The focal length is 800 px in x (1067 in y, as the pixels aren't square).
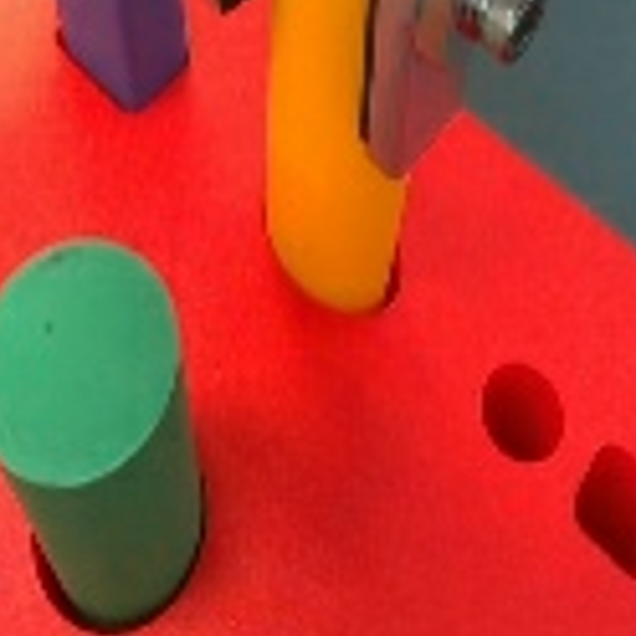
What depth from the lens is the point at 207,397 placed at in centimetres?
17.9

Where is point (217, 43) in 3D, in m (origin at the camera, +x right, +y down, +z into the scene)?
(-0.028, -0.058, 0.220)

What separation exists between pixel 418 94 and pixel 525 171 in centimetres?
8.4

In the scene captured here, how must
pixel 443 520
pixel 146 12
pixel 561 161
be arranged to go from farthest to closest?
pixel 561 161 → pixel 146 12 → pixel 443 520

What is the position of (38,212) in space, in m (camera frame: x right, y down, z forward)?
(-0.070, -0.020, 0.196)

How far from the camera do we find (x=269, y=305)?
0.189m

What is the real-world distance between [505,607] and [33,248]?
0.402ft

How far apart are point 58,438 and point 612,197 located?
8.11 inches

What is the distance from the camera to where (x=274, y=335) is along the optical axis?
0.611ft

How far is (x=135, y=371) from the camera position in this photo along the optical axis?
12.5 centimetres

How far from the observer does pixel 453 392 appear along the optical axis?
0.599 ft

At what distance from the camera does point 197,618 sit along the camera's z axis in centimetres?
16.1

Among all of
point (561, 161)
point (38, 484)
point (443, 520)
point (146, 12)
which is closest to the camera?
point (38, 484)

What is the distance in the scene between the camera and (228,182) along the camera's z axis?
202 millimetres

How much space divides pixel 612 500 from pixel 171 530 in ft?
0.341

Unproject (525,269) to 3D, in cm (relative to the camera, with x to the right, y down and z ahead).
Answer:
(5.0, -0.9, 19.6)

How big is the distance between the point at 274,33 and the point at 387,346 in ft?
0.199

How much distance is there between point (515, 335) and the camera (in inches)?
7.42

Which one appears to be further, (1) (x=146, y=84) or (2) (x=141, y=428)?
(1) (x=146, y=84)

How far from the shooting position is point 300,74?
0.154 metres

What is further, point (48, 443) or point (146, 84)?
point (146, 84)

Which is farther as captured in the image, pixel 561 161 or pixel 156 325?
pixel 561 161

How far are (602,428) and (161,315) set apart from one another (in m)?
0.103
